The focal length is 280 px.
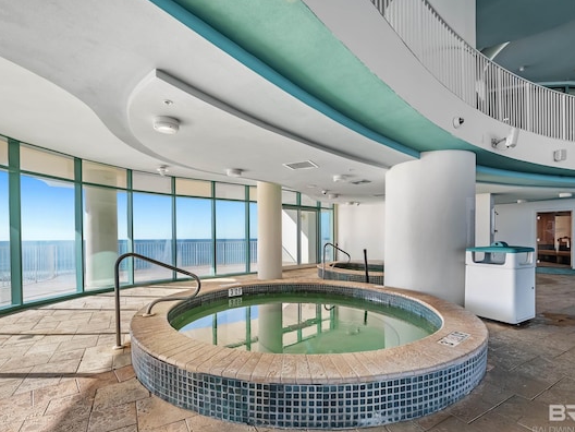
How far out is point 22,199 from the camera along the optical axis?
4653mm

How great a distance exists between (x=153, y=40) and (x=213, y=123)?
1.18m

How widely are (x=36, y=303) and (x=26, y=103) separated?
11.4ft

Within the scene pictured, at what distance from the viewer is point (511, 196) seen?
8.68m

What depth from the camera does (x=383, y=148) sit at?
4004 mm

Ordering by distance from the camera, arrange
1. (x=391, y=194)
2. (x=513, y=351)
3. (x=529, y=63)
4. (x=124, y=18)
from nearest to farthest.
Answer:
(x=124, y=18) < (x=513, y=351) < (x=391, y=194) < (x=529, y=63)

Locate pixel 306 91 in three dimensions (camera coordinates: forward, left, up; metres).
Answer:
(2.61, -0.16, 1.13)

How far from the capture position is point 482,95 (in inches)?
194

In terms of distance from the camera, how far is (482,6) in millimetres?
5972

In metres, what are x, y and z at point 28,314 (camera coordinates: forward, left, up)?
(4.31, 4.14, -1.57)

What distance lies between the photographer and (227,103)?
8.62 feet

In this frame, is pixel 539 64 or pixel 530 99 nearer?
pixel 530 99

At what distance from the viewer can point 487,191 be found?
772cm

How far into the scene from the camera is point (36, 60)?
201 cm

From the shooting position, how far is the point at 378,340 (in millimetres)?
3500

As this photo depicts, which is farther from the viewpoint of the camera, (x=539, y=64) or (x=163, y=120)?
(x=539, y=64)

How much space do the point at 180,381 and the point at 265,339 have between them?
1.70 meters

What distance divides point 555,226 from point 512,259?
26.6 feet

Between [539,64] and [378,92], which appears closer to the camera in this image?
[378,92]

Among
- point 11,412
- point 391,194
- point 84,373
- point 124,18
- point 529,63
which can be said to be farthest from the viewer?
point 529,63

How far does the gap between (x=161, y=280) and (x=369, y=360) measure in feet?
20.9

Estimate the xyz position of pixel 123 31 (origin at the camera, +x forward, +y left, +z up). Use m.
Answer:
(1.71, 1.01, 1.13)

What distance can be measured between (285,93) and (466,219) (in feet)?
12.2
